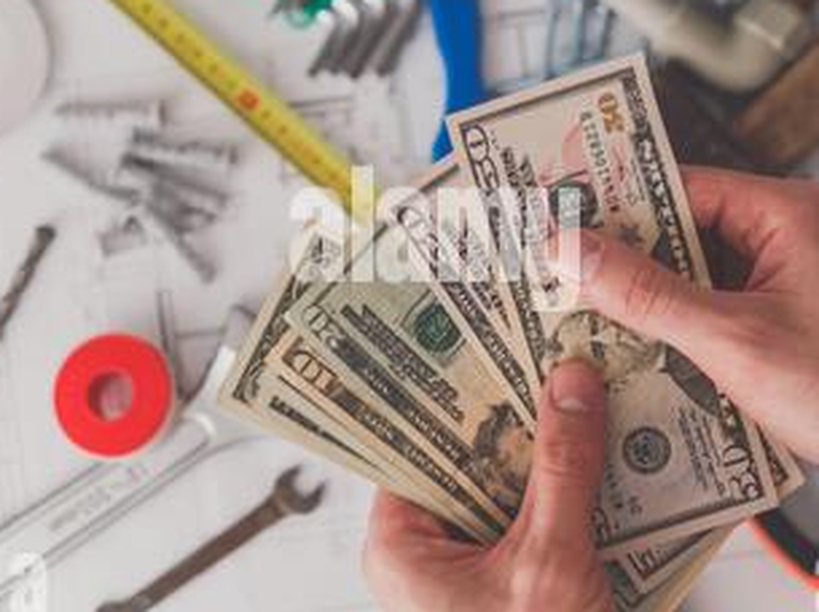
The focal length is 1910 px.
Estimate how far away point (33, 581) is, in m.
0.745
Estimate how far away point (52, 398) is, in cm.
74.6
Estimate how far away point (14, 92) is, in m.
0.747
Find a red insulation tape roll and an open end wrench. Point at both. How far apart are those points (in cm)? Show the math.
Red insulation tape roll: pixel (114, 395), depth ≈ 73.5 cm
Open end wrench: pixel (210, 554), depth ≈ 74.3 cm
Difference in the image plane ≈ 7.2 cm
Depth difference = 74.3 − 73.5 = 0.8 cm
Distance = √(difference in the image plane² + depth difference²) = √(7.2² + 0.8²) = 7.2 cm
